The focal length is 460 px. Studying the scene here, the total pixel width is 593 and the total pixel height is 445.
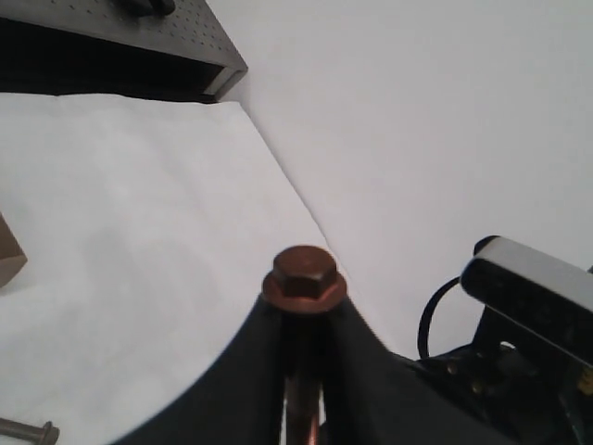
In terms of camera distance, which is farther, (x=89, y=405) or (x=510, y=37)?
(x=510, y=37)

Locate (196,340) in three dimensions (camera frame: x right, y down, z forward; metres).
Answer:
(-0.103, 0.142, 0.472)

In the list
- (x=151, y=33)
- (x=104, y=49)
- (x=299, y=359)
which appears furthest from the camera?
(x=151, y=33)

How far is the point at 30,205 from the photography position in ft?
1.37

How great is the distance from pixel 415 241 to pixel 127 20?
0.52 m

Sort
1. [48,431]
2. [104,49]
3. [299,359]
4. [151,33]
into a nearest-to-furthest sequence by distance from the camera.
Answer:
[299,359] < [48,431] < [104,49] < [151,33]

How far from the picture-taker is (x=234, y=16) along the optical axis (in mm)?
818

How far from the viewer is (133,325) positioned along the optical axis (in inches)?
16.88

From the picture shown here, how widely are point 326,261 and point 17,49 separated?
51.5 centimetres

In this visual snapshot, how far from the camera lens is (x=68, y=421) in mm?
344

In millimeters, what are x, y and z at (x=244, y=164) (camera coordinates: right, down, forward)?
(-85, -61, 734)

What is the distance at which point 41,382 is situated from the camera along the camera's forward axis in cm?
34.5

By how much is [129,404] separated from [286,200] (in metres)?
0.44

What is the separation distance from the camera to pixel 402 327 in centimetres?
76.3

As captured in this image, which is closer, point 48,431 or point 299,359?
point 299,359

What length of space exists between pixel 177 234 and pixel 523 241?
47.2cm

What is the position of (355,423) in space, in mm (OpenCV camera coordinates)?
(8, 31, 64)

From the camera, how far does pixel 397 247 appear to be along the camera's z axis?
74.1cm

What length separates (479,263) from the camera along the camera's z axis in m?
0.20

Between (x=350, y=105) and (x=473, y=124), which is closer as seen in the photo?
(x=473, y=124)

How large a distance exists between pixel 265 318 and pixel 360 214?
67.5cm

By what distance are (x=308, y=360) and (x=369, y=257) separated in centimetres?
67.7

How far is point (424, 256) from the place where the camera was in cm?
72.2
